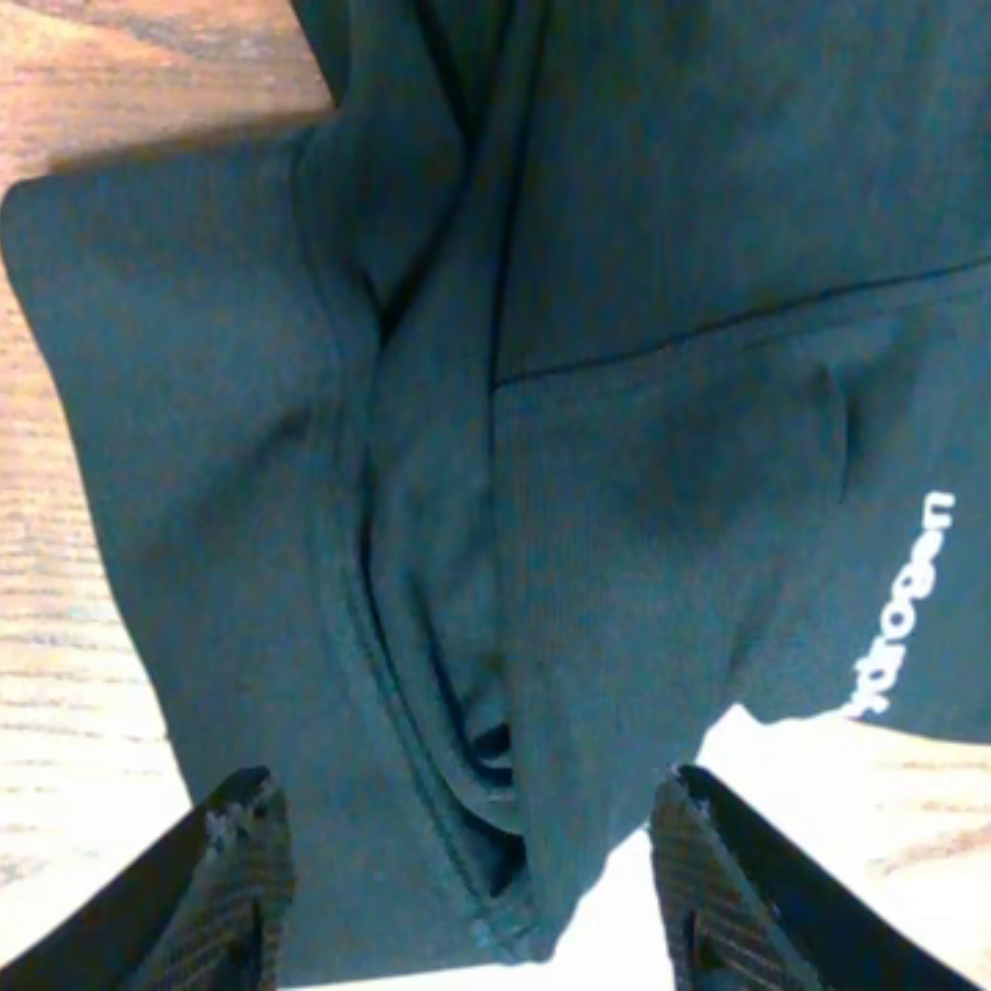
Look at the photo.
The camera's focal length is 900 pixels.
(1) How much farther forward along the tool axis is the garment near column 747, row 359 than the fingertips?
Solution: About 10.8 cm.
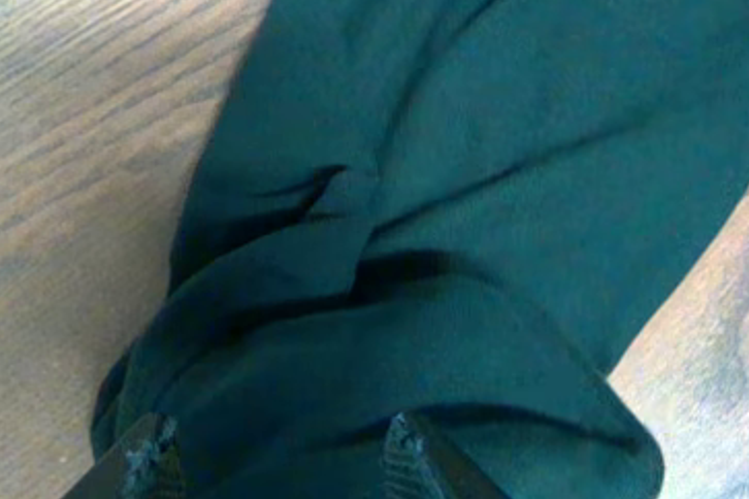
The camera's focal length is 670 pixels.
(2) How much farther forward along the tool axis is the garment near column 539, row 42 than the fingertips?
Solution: About 24.6 cm.
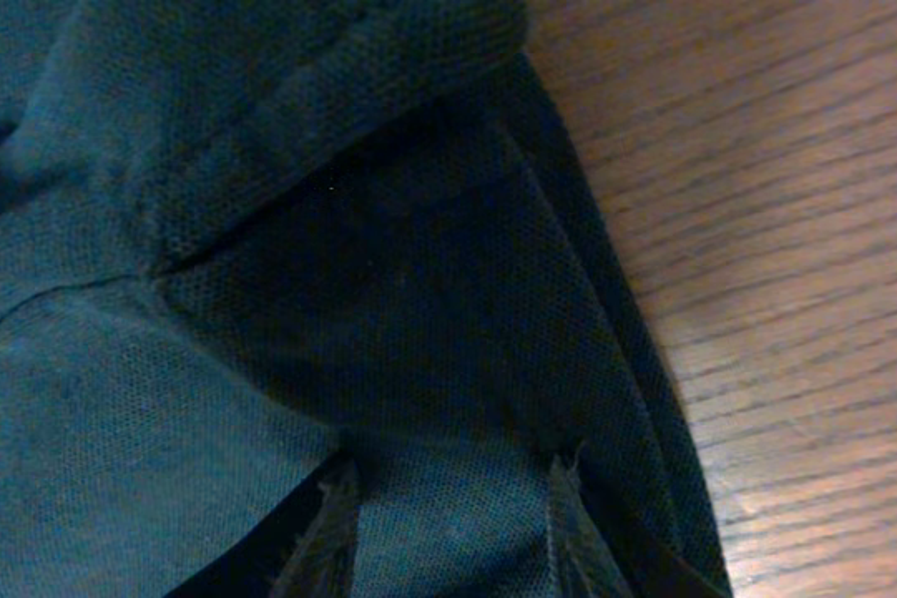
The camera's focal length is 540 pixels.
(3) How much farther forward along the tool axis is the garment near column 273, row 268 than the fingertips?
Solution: About 1.0 cm.
